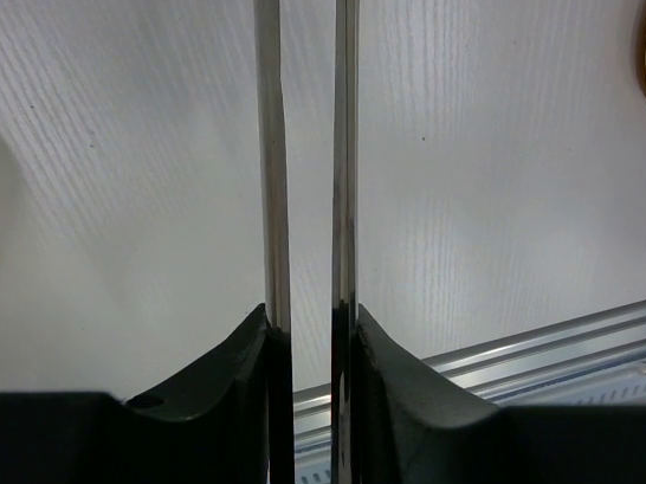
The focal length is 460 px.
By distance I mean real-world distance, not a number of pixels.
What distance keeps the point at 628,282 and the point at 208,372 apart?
1.113 feet

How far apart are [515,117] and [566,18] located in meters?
0.046

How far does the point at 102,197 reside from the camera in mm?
215

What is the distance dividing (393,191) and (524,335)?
179 millimetres

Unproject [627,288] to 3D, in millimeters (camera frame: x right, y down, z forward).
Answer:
(218, 33, 334)

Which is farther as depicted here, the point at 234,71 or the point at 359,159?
the point at 359,159

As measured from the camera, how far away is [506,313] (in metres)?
0.325

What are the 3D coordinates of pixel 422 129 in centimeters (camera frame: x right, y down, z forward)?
(4.8, -5.5, 22.8)

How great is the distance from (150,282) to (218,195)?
0.217 ft

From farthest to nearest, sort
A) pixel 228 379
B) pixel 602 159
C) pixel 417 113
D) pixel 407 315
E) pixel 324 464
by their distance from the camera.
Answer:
pixel 324 464
pixel 407 315
pixel 602 159
pixel 417 113
pixel 228 379

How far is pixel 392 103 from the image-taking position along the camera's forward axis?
21.7cm

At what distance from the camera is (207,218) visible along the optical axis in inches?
9.20

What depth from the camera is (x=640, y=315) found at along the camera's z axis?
35.7cm

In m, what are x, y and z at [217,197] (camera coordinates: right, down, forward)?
(-0.053, -0.022, 0.228)

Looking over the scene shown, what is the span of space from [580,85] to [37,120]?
0.250 meters

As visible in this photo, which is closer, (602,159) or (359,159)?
(359,159)

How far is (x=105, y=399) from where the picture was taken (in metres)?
0.038

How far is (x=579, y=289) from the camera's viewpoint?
324 millimetres

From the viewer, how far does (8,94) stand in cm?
18.1

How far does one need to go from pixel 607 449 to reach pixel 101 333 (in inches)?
11.06

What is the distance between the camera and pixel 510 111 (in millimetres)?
232

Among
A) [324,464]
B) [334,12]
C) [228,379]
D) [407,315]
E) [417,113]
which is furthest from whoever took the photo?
[324,464]

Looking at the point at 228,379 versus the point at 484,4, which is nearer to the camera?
the point at 228,379
